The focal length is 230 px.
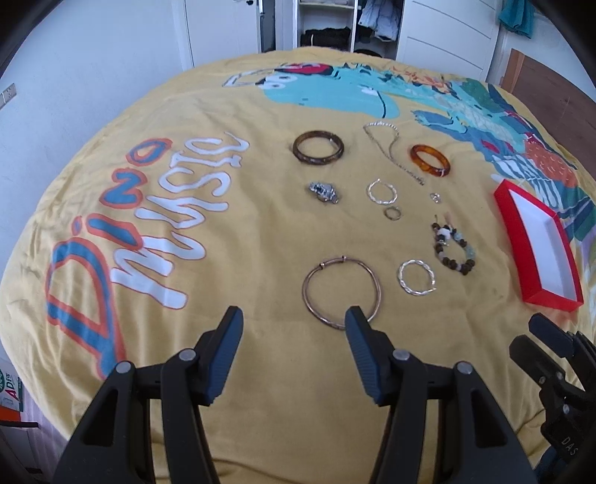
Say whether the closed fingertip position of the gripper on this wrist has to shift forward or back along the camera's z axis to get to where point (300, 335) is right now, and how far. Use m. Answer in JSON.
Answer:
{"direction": "forward", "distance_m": 0.038}

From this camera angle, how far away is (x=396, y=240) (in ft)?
0.739

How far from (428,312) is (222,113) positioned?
456 millimetres

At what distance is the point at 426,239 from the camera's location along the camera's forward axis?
22.7cm

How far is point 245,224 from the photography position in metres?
0.226

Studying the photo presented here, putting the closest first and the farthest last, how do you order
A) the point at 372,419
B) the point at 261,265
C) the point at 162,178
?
the point at 372,419
the point at 261,265
the point at 162,178

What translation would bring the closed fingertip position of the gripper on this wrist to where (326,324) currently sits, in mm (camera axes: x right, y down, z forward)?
(26, 24, 44)

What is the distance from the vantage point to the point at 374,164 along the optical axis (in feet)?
0.970

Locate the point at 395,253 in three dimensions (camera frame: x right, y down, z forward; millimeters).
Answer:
(102, 2, 216)

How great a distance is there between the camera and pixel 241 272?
196 mm

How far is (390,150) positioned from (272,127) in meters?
0.197

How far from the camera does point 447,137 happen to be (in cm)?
35.8

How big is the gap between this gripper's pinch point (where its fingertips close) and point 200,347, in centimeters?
6.3

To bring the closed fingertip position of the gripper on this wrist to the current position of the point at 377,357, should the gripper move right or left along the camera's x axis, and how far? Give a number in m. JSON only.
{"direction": "right", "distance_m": 0.031}

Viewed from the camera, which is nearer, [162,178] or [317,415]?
[317,415]

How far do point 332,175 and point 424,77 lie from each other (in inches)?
37.38

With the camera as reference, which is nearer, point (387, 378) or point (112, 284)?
point (387, 378)

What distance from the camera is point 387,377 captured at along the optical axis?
0.067 m

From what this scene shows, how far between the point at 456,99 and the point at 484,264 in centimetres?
76.4

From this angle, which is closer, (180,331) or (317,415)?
(317,415)

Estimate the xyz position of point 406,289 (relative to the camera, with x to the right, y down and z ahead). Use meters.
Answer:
(0.104, 0.035, 0.194)

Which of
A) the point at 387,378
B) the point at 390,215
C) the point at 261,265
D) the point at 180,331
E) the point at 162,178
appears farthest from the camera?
the point at 162,178

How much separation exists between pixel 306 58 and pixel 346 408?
104.9 cm

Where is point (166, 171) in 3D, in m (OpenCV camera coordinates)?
(-0.183, -0.114, 0.275)

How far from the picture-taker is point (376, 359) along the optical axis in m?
0.074

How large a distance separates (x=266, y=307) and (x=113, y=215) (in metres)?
0.242

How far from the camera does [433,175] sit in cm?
29.2
